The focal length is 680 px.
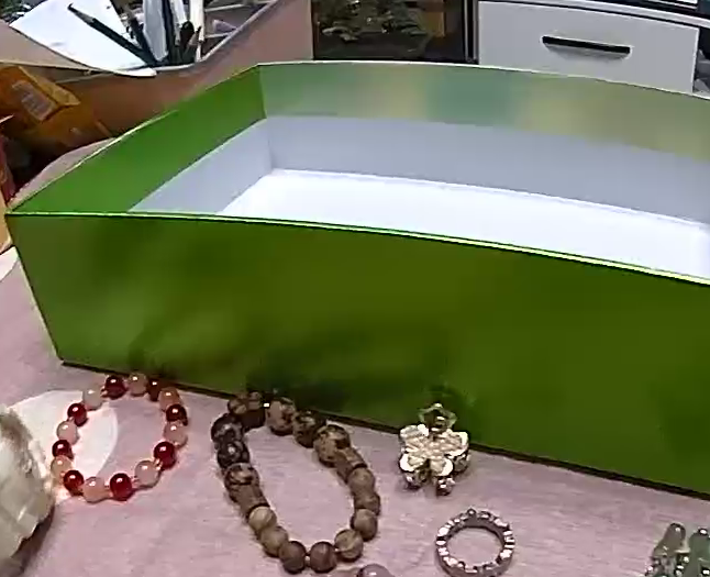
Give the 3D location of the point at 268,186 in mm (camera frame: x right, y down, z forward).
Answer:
(-52, -63, 410)

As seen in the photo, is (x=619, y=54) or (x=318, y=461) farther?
(x=619, y=54)

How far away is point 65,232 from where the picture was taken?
232mm

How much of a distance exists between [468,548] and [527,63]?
1.831 metres

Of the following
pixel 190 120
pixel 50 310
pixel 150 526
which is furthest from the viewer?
pixel 190 120

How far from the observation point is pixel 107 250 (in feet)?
0.747

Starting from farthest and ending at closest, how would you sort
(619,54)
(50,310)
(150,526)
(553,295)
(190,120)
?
(619,54), (190,120), (50,310), (150,526), (553,295)

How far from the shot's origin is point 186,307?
227 mm

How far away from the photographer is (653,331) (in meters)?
0.165

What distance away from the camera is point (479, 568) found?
169 millimetres

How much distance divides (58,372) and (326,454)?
138 mm

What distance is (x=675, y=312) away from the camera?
0.160 metres

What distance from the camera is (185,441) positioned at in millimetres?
228

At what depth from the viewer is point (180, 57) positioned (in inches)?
19.61

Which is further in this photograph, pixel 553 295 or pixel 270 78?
pixel 270 78

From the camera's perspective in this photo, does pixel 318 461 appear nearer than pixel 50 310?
Yes

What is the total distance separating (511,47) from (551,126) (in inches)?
62.91

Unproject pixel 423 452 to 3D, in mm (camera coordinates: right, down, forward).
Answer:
(21, 49, 199)

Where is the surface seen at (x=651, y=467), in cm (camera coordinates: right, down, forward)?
(9.1, 5.2, 18.8)

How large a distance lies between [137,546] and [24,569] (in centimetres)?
4.1

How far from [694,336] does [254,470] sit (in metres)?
0.136

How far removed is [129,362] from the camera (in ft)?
0.846

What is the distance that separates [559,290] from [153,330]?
5.72 inches
